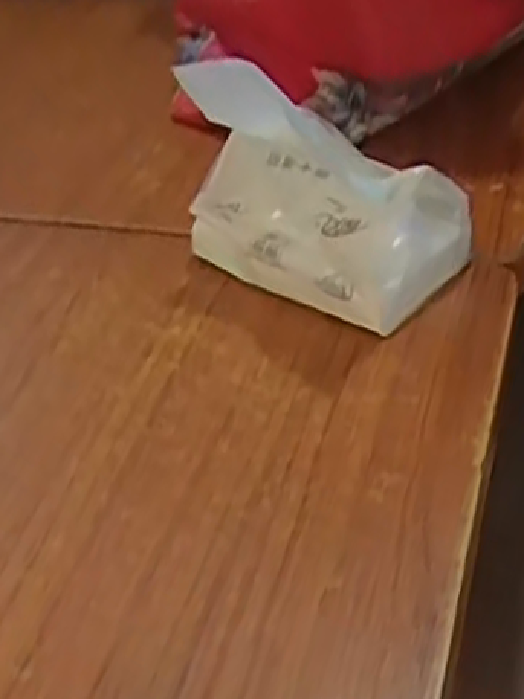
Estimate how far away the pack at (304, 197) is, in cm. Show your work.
Endpoints: (172, 69), (471, 242)
Physical size ≈ 17.8 cm
Apparent size = √((471 − 172)² + (242 − 69)²) = 345 px
Focal length ≈ 990 px
Distance = focal length × physical size ÷ apparent size = 990 × 17.8 ÷ 345 = 51.1 cm
